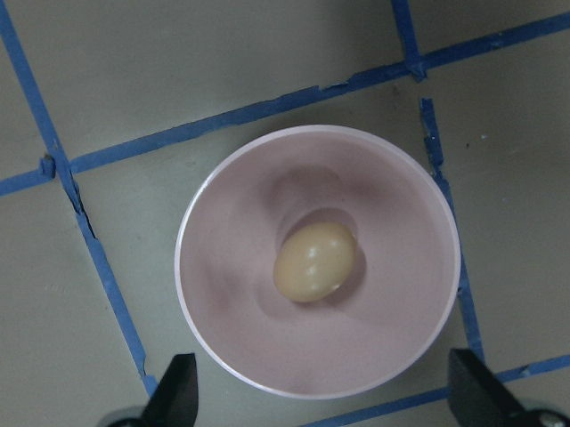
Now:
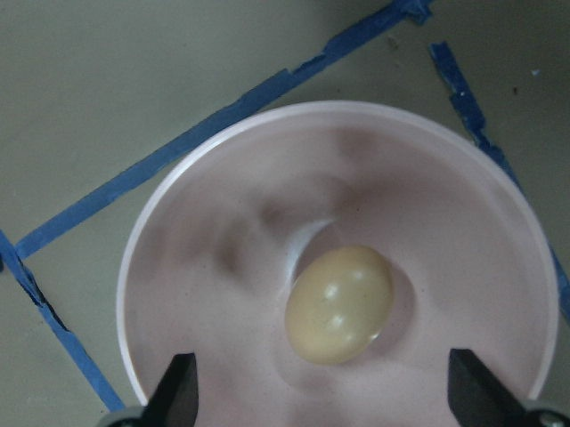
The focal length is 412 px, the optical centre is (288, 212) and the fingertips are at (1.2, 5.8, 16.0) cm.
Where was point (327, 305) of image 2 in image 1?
[307, 259]
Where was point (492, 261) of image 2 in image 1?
[425, 255]
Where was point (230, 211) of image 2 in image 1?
[256, 179]
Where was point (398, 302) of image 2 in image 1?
[353, 270]
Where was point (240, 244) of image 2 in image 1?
[254, 204]
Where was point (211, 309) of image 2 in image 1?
[223, 246]
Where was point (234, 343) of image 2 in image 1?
[233, 275]
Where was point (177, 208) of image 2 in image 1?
[231, 171]
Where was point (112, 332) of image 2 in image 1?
[132, 248]
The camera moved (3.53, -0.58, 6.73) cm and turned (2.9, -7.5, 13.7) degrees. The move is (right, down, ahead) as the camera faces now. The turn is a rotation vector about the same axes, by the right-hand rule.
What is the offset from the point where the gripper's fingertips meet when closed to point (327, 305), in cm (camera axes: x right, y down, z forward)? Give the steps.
In image 1: (307, 259)
Lens distortion: small
Corrected for the turn = (307, 259) rotated by (-2.9, 7.5, -13.7) degrees = (375, 269)
Disparity in x = 375 - 327 = 48 px
Pixels from centre = 375 - 288 = 87 px
Depth = (focal length * move right - pixels from centre * move ahead) / disparity = (412 * 3.53 - 87 * 6.73) / 48 = (1454.36 - 585.51) / 48 = 868.85 / 48 = 18.1 cm
Right of the camera = (x - centre x) * depth / focal length = (327 - 288) * 18.1 / 412 = 1.7 cm
Down from the camera = (y - centre y) * depth / focal length = (305 - 212) * 18.1 / 412 = 4.1 cm
From the fingertips = (right, down, depth) - fingertips = (1.7, 4.1, 18.1) - (1.2, 5.8, 16.0) = (0.5, -1.7, 2.1) cm
Between the fingers? no
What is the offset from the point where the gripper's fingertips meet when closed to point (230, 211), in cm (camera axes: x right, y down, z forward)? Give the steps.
In image 1: (256, 179)
Lens distortion: small
Corrected for the turn = (256, 179) rotated by (-2.9, 7.5, -13.7) degrees = (305, 202)
Disparity in x = 305 - 230 = 75 px
Pixels from centre = 305 - 288 = 17 px
Depth = (focal length * move right - pixels from centre * move ahead) / disparity = (412 * 3.53 - 17 * 6.73) / 75 = (1454.36 - 114.41) / 75 = 1339.95 / 75 = 17.9 cm
Right of the camera = (x - centre x) * depth / focal length = (230 - 288) * 17.9 / 412 = -2.5 cm
Down from the camera = (y - centre y) * depth / focal length = (211 - 212) * 17.9 / 412 = 0.0 cm
From the fingertips = (right, down, depth) - fingertips = (-2.5, 0.0, 17.9) - (1.2, 5.8, 16.0) = (-3.7, -5.8, 1.9) cm
Between the fingers? no
